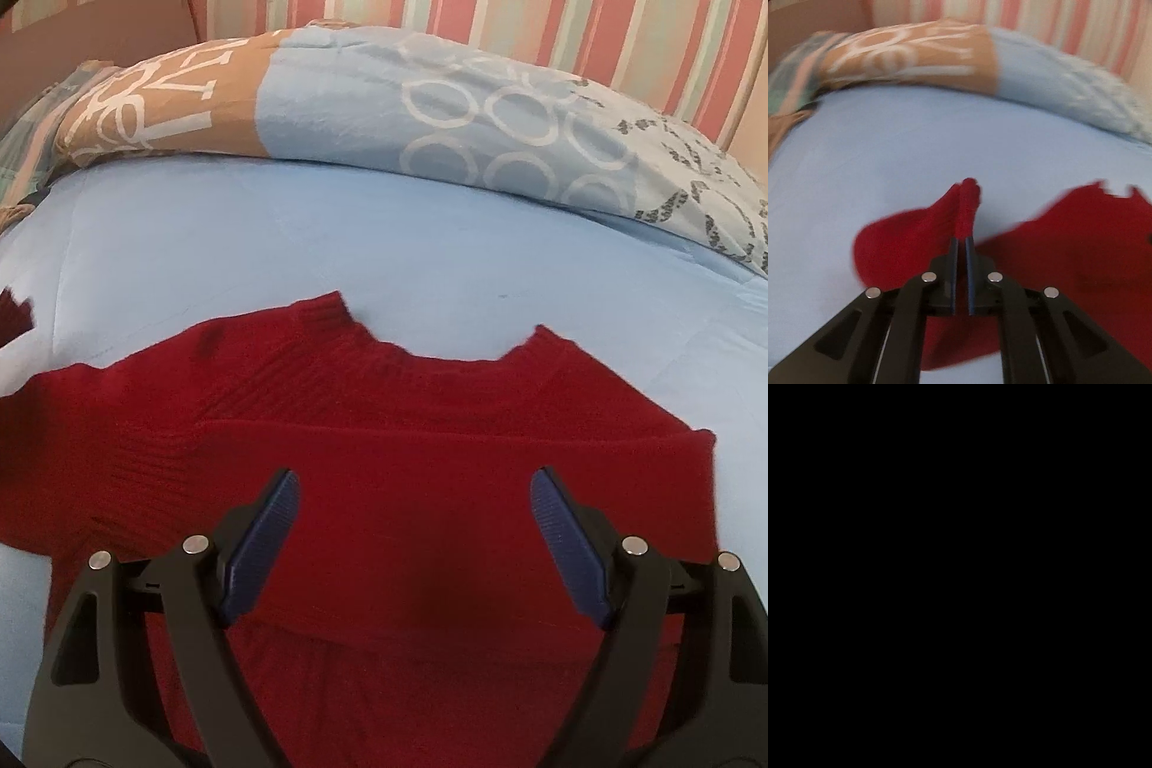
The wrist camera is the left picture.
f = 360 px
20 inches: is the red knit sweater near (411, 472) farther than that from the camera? No
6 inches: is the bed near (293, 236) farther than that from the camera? Yes
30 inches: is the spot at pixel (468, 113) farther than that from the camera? No
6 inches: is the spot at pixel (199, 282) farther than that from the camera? Yes
